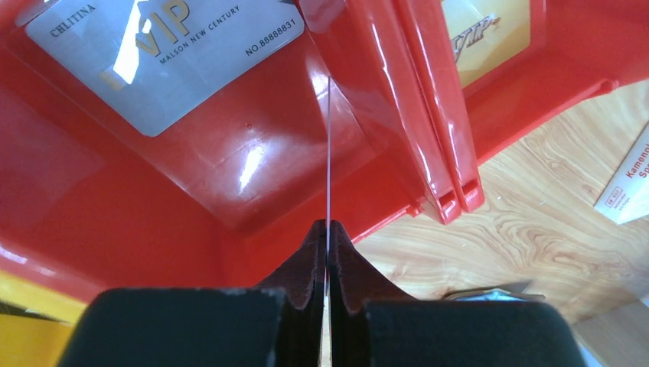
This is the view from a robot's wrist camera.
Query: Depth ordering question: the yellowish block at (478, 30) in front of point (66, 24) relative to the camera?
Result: no
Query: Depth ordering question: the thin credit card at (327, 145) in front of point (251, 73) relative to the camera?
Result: no
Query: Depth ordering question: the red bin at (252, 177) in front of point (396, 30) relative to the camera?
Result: no
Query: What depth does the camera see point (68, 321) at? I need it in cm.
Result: 10.4 centimeters
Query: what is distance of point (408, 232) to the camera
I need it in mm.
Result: 271 millimeters
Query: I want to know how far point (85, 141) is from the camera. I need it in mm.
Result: 127 millimeters
